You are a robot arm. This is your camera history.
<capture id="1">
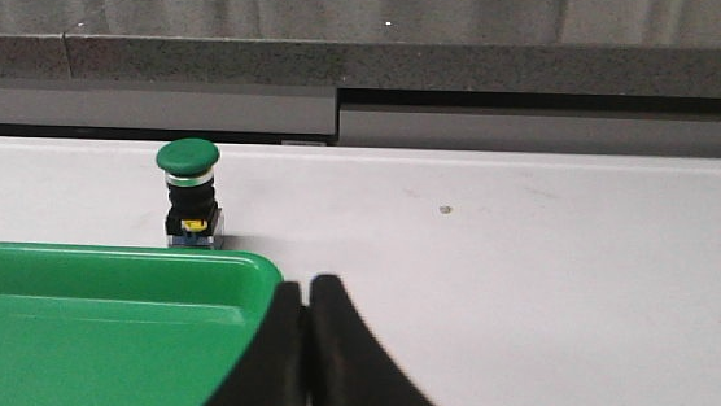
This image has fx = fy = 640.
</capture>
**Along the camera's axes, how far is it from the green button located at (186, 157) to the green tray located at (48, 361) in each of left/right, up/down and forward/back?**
Left by 6.5 cm, down by 10.8 cm, back by 4.2 cm.

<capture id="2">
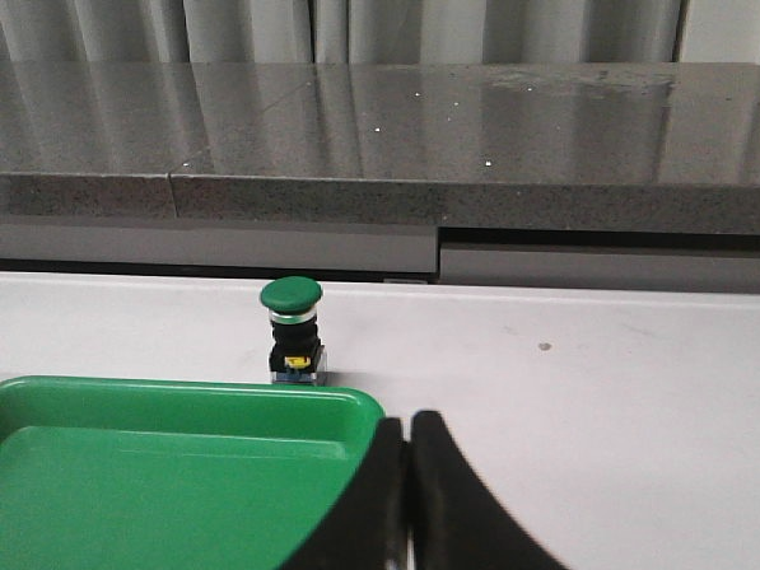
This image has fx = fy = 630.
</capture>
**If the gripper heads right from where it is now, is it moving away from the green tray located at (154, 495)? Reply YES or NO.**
YES.

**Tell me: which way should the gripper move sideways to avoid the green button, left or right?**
Right.

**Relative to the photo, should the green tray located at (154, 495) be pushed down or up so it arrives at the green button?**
Up.

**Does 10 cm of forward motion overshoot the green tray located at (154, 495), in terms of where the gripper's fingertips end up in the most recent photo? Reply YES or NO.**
NO.

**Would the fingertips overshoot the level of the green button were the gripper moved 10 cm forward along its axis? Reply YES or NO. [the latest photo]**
NO.

